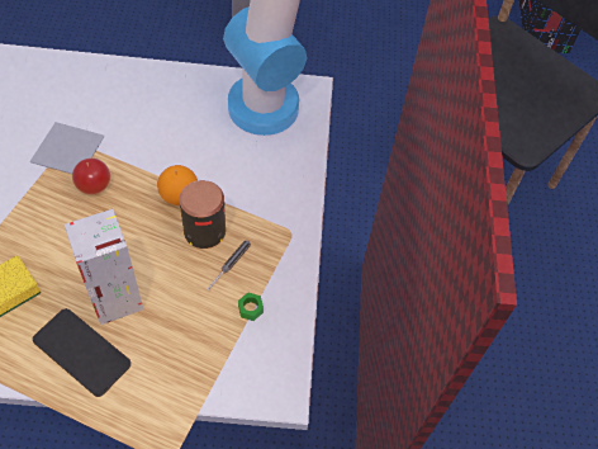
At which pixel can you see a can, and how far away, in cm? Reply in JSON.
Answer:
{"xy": [203, 213], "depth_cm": 120.5}

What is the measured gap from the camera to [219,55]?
2667mm

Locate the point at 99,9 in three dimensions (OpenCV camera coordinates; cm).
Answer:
(-75.0, -80.7, 275.8)

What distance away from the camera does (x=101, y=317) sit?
1191 millimetres

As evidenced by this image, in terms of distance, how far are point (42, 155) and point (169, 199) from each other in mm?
273

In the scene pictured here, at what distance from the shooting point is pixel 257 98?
1392 millimetres

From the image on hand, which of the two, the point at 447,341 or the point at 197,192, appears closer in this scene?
the point at 447,341

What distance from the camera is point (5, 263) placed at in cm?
122.2

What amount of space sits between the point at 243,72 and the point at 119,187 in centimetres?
31.1

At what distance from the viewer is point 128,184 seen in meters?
1.36

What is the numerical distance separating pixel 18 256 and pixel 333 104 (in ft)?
5.04

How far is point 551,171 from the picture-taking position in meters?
2.46

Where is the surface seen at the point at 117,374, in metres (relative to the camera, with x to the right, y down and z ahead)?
(-0.281, 0.232, 1.160)

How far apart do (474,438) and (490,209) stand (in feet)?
4.36

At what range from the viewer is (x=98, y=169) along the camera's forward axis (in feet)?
4.28

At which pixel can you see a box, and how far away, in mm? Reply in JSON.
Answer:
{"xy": [104, 265], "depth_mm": 1072}

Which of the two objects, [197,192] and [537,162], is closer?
[197,192]

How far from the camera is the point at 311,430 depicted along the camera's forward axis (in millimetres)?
1957
